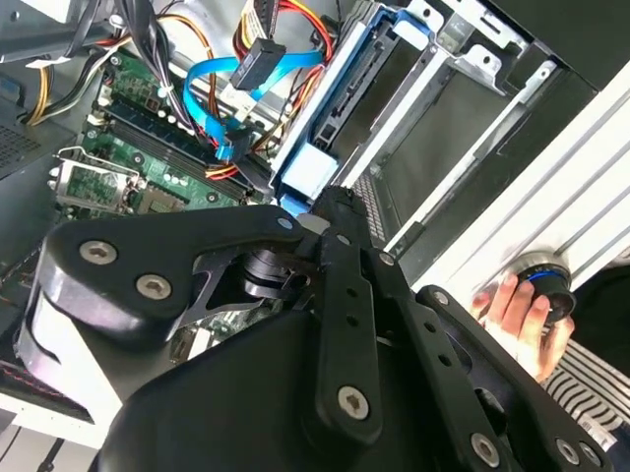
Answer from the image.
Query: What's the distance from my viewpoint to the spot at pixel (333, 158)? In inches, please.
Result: About 8.2 in.
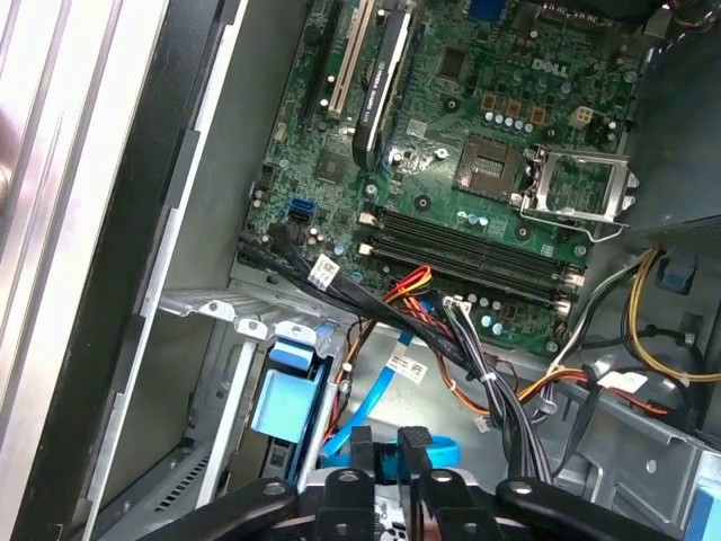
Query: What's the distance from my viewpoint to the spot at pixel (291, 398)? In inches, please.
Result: About 7.3 in.
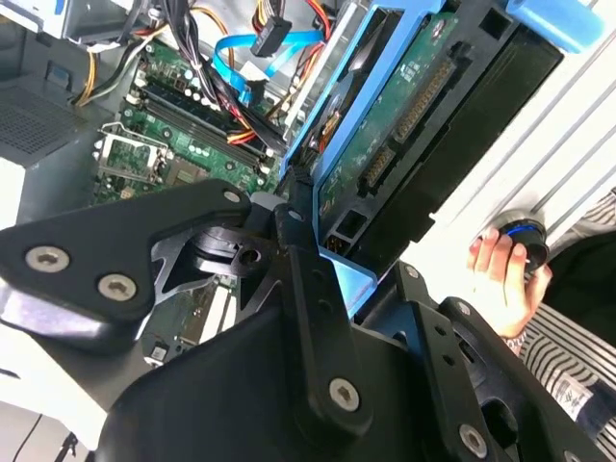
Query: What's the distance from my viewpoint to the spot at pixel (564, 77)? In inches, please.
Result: About 15.3 in.
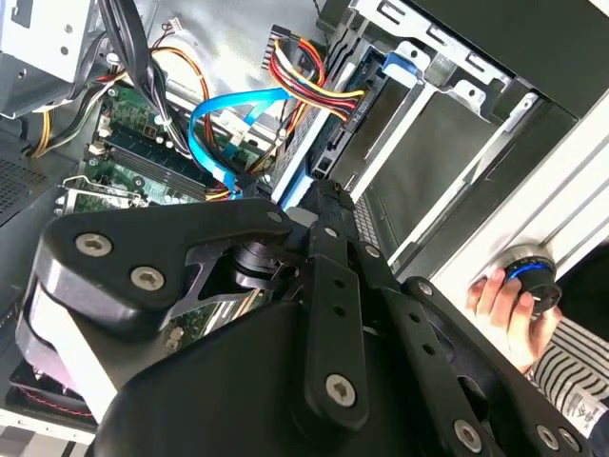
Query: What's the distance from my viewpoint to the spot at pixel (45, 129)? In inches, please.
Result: About 12.2 in.
